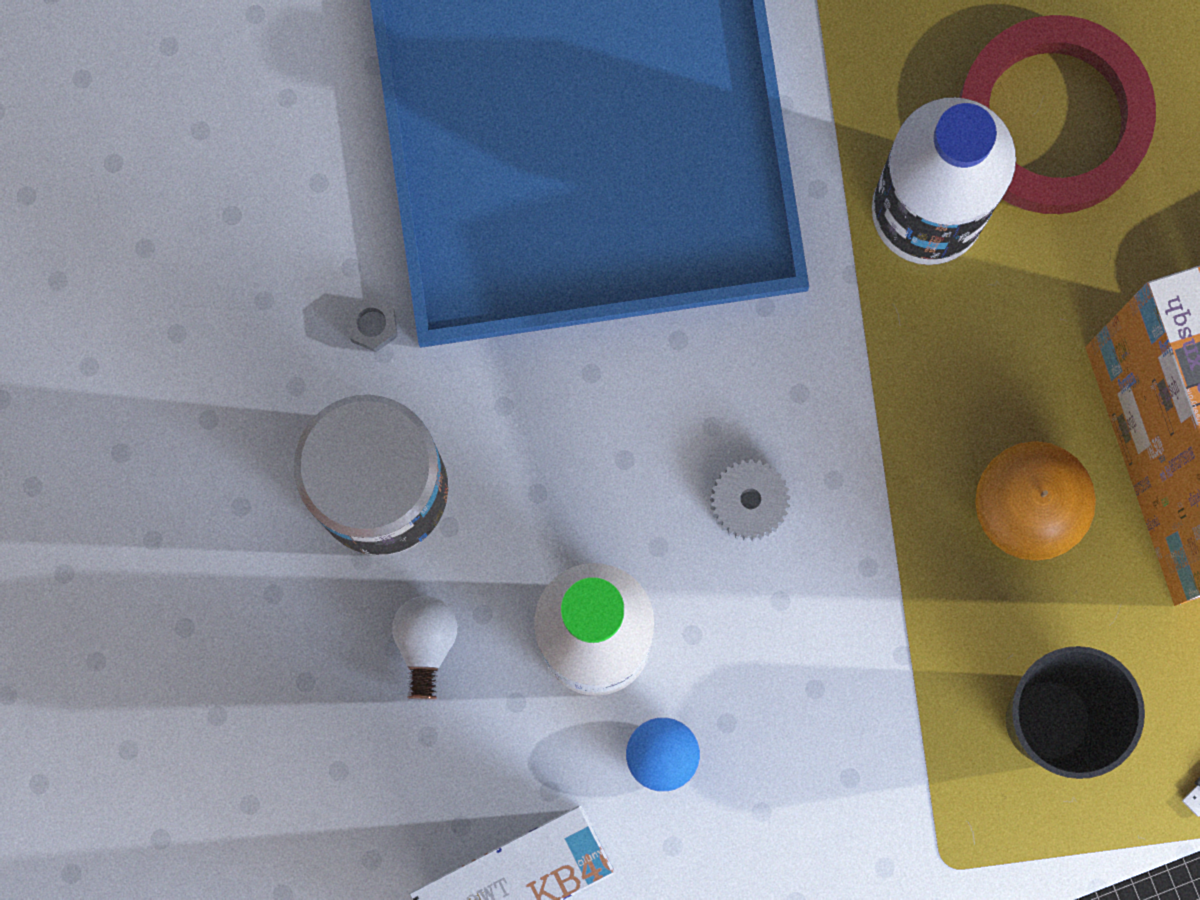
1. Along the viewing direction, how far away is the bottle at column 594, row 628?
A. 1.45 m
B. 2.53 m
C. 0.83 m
A.
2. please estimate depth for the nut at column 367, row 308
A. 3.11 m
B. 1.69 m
B.
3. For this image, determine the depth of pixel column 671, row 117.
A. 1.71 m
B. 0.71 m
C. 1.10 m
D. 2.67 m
A.
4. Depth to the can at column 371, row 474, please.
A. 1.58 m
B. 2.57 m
A.
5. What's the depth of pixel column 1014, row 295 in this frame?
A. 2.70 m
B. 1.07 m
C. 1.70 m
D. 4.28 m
C.
